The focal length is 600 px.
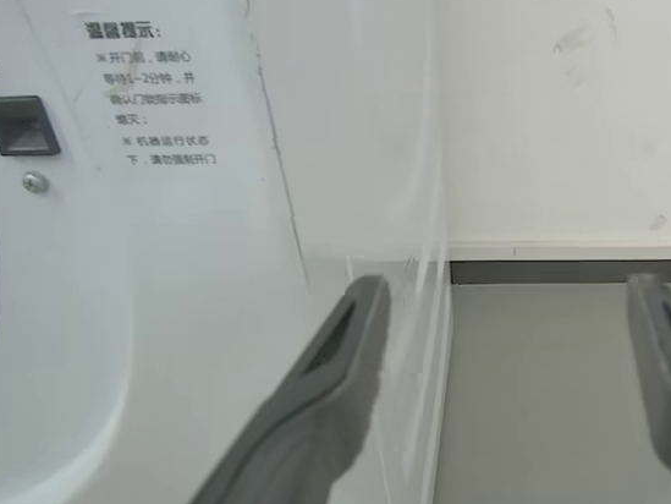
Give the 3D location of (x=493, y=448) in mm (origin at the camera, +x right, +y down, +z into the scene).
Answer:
(175, 224, 666)

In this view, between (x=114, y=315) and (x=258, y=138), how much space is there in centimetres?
12.2

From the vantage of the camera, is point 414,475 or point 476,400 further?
point 476,400

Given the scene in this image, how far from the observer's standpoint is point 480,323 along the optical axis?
855 millimetres

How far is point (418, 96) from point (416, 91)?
0.052 feet

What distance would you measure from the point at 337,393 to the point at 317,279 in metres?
0.167

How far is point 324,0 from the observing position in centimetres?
26.8

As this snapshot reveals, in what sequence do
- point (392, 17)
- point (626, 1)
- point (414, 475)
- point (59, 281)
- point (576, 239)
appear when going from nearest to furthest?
1. point (59, 281)
2. point (392, 17)
3. point (414, 475)
4. point (626, 1)
5. point (576, 239)

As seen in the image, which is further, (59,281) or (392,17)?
(392,17)

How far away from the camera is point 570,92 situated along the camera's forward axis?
2.435 ft

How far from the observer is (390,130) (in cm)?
41.1

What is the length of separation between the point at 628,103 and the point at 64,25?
0.702 metres

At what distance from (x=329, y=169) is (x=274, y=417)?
7.69 inches

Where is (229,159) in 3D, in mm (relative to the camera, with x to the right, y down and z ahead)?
(-34, -31, 218)

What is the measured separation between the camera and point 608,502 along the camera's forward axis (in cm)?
57.2

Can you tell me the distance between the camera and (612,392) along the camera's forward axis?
0.690m

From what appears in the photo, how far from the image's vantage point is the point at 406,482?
1.490 ft

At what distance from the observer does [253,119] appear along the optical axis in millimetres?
209

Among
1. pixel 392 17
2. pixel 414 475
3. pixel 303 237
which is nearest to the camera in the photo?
pixel 303 237

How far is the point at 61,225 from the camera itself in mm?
275

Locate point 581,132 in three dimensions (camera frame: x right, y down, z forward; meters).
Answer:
(0.324, -0.163, 0.764)

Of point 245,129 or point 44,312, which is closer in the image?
point 245,129

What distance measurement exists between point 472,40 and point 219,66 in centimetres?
62.2
